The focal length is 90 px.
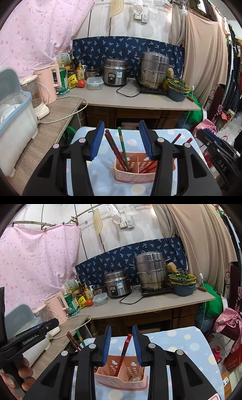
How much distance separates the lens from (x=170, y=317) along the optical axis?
2.436 feet

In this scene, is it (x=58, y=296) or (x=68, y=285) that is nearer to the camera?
(x=58, y=296)

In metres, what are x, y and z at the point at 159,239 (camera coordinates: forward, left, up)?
(0.832, -0.438, 0.770)

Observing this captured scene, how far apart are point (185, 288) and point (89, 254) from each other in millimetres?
1245

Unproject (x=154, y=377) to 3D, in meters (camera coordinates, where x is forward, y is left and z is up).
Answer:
(0.044, -0.021, -0.046)

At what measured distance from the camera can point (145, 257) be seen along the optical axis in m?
0.658

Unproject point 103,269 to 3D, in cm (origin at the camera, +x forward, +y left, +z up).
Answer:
(111.6, 22.7, 45.7)

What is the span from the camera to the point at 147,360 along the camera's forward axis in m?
0.064

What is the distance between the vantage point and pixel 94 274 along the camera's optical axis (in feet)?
3.847

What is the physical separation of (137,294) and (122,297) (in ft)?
0.530

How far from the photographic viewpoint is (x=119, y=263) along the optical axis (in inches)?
41.14

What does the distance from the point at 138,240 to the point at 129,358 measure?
1.250m

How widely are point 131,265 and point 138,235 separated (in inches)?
17.35

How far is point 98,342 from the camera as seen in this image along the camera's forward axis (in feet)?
0.288

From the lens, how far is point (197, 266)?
70.0cm

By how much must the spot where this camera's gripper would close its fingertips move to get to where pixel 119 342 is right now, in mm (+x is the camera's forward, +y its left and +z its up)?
(322, 11, -154)

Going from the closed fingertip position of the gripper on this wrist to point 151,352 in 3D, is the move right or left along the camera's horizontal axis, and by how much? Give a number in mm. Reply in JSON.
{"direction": "right", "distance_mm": 24}

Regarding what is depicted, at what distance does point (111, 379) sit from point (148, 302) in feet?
1.979

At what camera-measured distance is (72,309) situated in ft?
2.700

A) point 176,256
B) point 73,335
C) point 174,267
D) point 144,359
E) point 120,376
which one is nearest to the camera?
point 144,359

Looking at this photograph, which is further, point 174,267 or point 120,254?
point 120,254

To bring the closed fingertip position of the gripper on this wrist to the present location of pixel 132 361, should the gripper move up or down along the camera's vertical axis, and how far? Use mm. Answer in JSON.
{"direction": "down", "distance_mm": 115}

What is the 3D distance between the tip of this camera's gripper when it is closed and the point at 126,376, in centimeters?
21.2

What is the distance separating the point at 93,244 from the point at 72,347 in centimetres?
126.6

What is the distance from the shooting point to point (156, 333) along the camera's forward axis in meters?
0.435

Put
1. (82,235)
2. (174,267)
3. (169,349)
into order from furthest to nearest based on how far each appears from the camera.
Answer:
(82,235) → (174,267) → (169,349)

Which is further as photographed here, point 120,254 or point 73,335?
point 120,254
